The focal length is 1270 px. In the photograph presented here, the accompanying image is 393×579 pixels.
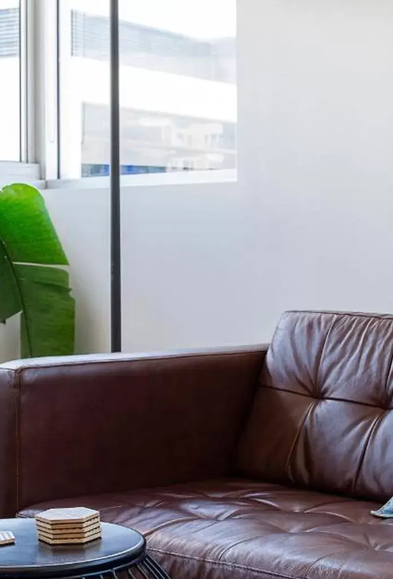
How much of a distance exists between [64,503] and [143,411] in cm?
28

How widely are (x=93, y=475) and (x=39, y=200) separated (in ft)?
3.98

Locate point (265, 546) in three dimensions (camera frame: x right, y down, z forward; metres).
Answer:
(0.11, 0.42, 2.08)

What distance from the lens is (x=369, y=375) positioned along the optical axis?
2.68 metres

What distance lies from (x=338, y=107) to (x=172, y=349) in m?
0.78

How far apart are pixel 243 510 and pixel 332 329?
570 millimetres

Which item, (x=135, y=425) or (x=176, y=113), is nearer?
(x=135, y=425)

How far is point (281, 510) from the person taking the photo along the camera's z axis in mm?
2441

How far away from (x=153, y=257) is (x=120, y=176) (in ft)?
0.90

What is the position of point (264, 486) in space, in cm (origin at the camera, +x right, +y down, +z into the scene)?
(14, 41, 269)

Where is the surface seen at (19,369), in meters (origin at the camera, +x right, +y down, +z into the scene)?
(-0.36, 0.16, 2.57)

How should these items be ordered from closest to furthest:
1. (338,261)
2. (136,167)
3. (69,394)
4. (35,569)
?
(35,569), (69,394), (338,261), (136,167)

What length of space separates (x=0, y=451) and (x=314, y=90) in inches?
50.0

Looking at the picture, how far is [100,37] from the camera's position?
4007 millimetres

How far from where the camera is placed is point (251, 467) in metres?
2.81

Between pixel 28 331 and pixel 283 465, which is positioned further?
pixel 28 331

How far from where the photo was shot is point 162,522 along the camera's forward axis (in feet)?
7.56

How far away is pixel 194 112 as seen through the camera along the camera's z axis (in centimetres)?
366

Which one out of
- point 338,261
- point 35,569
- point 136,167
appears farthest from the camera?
point 136,167

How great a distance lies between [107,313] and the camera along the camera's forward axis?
12.4 ft

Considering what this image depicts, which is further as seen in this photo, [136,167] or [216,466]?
[136,167]

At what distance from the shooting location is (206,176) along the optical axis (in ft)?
11.7

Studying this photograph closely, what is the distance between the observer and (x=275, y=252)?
333cm
